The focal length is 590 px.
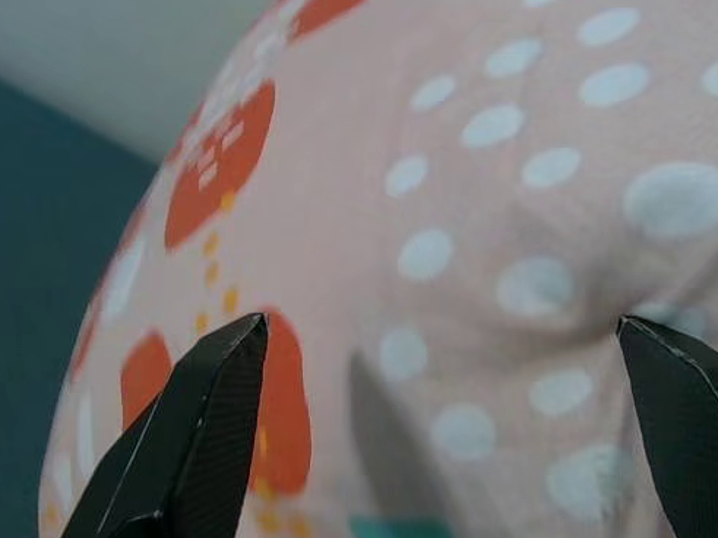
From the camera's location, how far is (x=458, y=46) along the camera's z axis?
152 millimetres

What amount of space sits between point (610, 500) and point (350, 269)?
0.250 ft

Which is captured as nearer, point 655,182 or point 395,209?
point 655,182

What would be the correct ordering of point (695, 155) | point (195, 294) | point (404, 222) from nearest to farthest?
1. point (695, 155)
2. point (404, 222)
3. point (195, 294)

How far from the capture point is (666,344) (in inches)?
3.58

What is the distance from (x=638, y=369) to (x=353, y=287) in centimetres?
6.9

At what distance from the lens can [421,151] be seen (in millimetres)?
143

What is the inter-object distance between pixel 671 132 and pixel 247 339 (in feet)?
0.279

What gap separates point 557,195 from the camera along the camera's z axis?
0.112m

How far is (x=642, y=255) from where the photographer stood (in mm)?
104

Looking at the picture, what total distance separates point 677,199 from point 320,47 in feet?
0.519

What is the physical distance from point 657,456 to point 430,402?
0.157 feet

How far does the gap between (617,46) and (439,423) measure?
88mm

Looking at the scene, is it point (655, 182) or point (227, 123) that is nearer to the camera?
point (655, 182)

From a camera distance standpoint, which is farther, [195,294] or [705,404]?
[195,294]

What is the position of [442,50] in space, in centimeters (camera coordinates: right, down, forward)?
(2.2, -5.9, 15.6)

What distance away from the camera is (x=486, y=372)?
12.1 cm

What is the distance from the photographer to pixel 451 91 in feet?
0.477

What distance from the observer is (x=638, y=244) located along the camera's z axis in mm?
104

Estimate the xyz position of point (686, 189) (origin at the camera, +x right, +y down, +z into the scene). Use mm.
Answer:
(57, -14, 99)

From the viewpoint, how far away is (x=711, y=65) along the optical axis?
4.14 inches

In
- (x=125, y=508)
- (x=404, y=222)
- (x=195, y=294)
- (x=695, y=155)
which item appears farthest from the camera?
(x=195, y=294)

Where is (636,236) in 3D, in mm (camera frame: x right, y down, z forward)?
(50, -6, 104)
